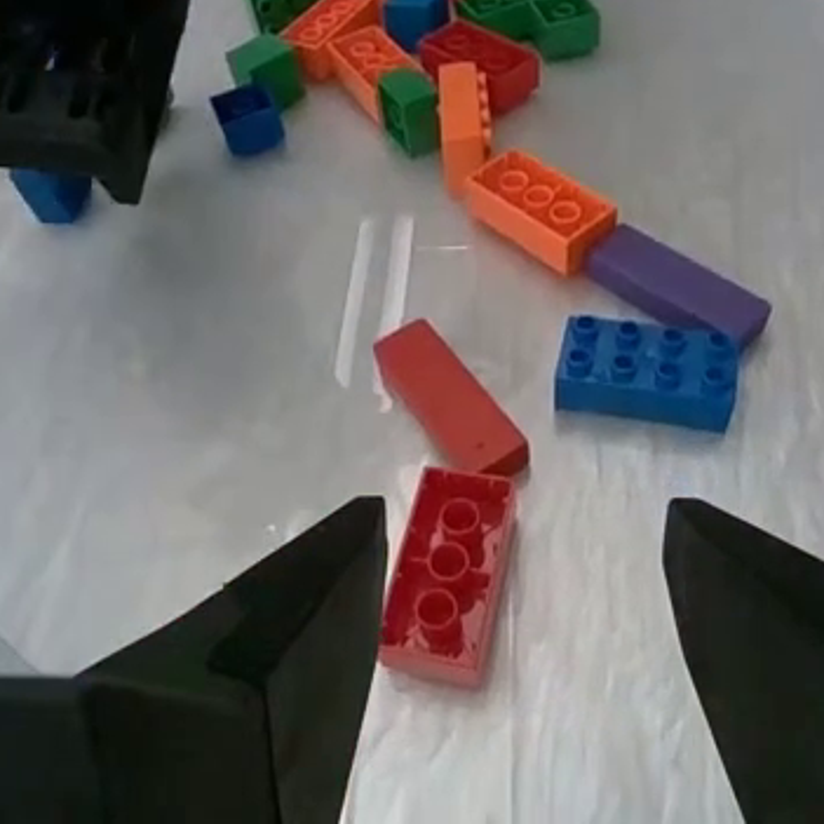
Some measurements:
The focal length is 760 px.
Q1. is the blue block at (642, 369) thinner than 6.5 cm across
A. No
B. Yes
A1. B

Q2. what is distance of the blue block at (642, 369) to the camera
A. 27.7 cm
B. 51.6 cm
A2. A

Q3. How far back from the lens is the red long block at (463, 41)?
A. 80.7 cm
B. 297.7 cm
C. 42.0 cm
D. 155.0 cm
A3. C

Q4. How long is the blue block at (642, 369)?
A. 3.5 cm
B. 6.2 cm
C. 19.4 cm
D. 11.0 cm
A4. B

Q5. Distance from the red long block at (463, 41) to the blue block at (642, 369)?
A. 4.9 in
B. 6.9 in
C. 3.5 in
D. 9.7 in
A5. D

